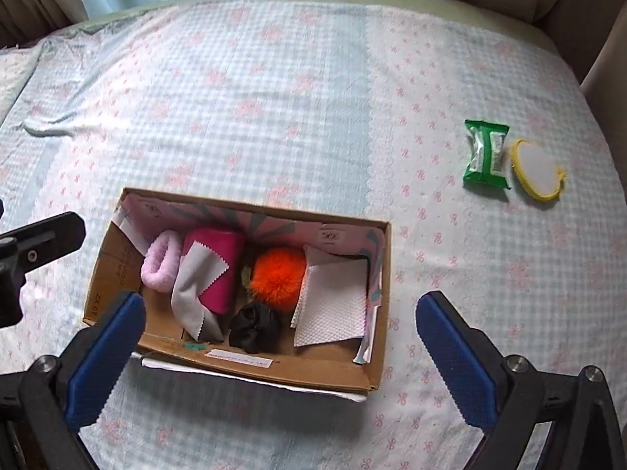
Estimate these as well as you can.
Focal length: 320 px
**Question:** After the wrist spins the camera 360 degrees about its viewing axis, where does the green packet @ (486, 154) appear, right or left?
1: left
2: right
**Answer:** 2

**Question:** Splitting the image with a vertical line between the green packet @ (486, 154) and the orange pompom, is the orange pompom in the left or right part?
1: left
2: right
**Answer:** 1

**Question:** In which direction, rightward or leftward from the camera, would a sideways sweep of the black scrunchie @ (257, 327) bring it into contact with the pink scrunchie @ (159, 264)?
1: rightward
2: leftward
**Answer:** 2

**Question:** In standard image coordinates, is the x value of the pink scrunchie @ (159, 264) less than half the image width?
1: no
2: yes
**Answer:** 2

